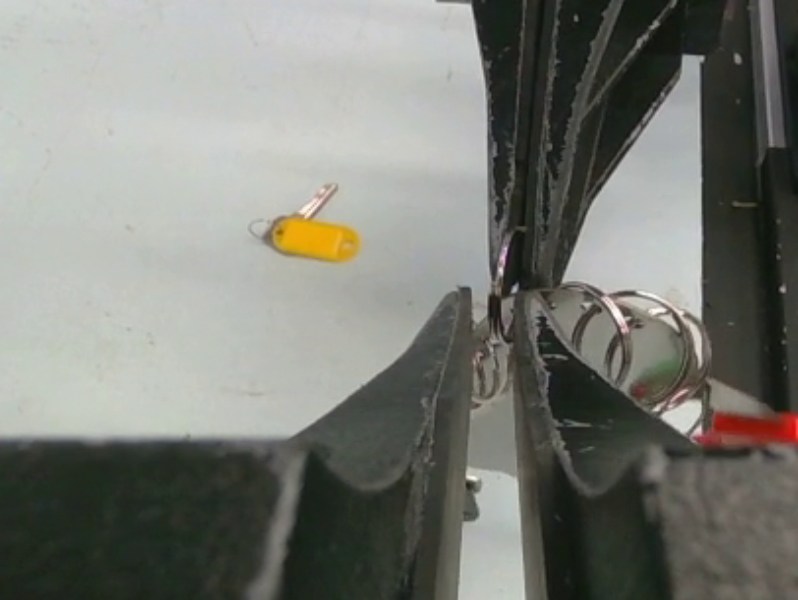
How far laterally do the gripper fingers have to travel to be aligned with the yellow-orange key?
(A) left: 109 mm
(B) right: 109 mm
(A)
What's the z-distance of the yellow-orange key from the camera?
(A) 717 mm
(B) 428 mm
(B)
